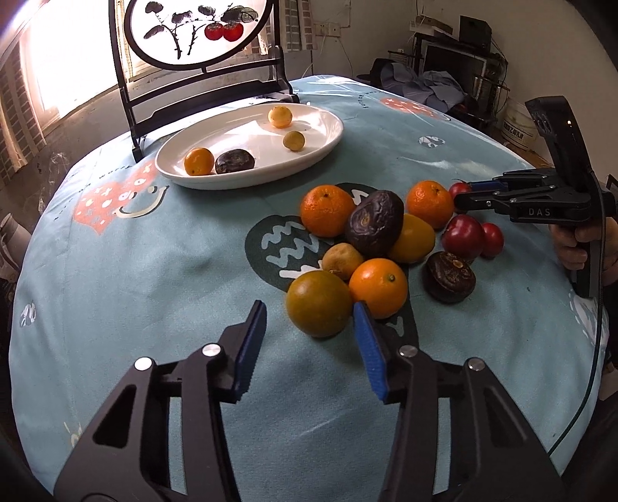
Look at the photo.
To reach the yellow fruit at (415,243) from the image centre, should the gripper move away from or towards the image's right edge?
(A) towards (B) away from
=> A
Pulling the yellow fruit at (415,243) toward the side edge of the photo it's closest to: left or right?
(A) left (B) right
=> B
